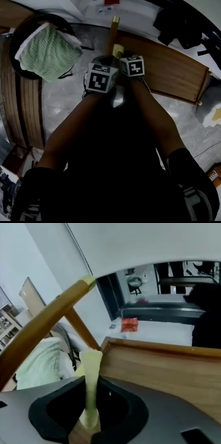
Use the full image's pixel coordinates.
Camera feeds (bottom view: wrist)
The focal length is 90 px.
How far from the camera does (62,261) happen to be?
1.095 feet

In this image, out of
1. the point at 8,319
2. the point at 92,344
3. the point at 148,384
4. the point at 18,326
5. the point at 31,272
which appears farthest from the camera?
the point at 18,326

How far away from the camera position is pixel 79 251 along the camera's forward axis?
15.15 inches

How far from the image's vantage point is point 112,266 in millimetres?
393

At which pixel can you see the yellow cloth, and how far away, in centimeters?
(91, 370), 9.9 centimeters

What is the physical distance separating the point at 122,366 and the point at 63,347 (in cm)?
60.9

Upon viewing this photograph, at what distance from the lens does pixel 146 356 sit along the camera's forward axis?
16.0cm

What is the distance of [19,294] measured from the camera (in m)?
0.742

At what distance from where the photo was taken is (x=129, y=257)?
1.101ft

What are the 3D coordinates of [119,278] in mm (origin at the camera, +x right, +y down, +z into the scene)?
(94, -469, 748)

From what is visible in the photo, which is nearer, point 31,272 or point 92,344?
point 92,344

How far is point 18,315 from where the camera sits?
3.096ft

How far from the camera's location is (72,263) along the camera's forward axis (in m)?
0.375

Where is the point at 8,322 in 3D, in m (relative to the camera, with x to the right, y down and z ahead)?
(-1.463, -0.150, 0.866)

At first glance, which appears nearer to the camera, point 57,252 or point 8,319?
point 57,252

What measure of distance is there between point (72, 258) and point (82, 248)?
77 millimetres

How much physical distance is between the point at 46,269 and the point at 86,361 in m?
0.451

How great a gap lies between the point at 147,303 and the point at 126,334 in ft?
1.194
